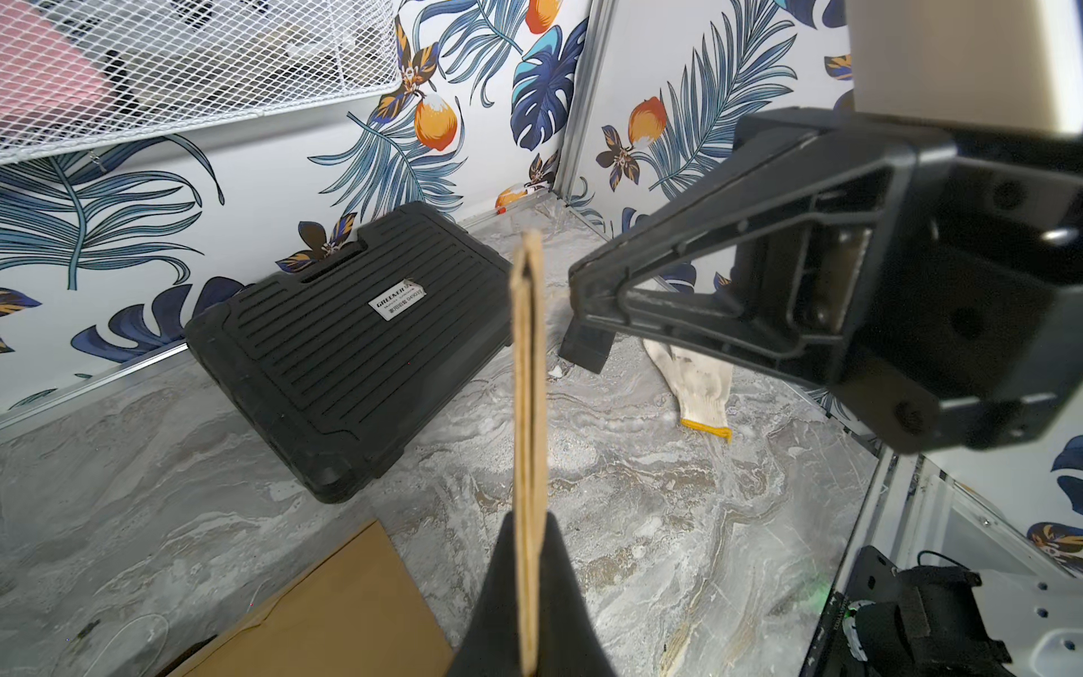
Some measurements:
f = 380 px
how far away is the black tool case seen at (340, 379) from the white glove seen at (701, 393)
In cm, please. Approximately 49.3 centimetres.
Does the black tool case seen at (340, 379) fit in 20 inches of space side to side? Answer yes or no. Yes.
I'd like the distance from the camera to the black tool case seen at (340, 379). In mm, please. Approximately 416 millimetres.
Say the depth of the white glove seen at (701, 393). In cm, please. Approximately 57.2 centimetres.
